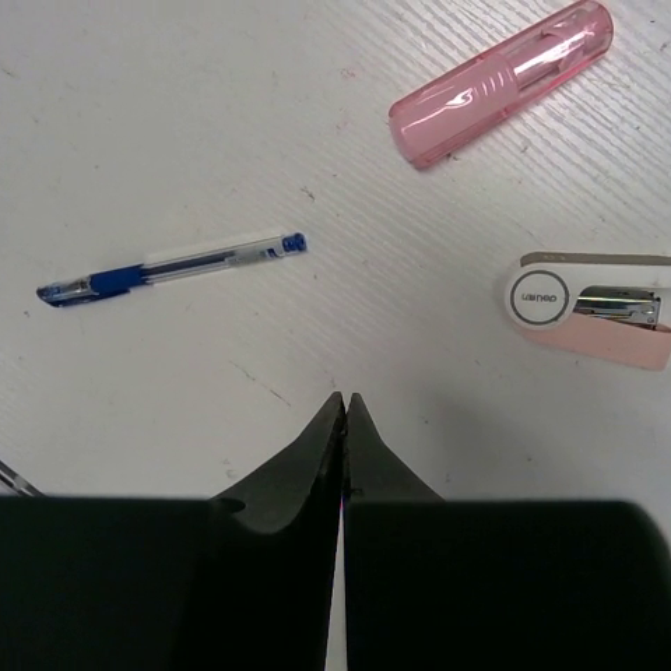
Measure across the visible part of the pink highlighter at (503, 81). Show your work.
Physical size ~ 2.5 cm
Edges: (485, 51), (521, 110)
Apparent size = sqrt((521 - 485)**2 + (110 - 51)**2) = 69 px
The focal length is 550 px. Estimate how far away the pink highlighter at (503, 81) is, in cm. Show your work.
Distance from the camera = focal length * physical size / apparent size = 550 * 2.5 / 69 = 19.9 cm
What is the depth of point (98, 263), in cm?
27.7
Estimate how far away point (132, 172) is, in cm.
25.9
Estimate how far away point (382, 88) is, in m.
0.22
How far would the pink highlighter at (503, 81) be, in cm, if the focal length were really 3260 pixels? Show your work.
Distance from the camera = focal length * physical size / apparent size = 3260 * 2.5 / 69 = 118.1 cm
